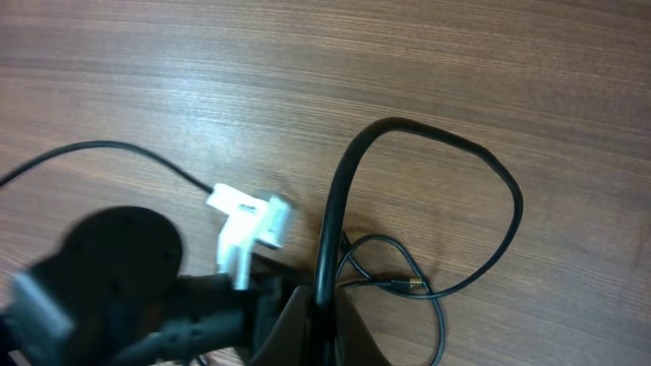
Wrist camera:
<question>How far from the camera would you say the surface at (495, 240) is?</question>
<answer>12.8 inches.</answer>
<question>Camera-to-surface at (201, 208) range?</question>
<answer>It's roughly 15.2 inches from the lens.</answer>
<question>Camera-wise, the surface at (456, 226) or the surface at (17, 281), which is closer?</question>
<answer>It's the surface at (17, 281).</answer>
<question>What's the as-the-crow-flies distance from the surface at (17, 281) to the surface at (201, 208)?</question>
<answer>Around 9.6 inches.</answer>
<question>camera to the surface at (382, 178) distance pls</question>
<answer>I'd estimate 13.7 inches.</answer>
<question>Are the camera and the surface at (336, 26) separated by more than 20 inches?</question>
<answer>No.</answer>
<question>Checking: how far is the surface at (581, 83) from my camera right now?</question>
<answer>Close to 12.4 inches.</answer>
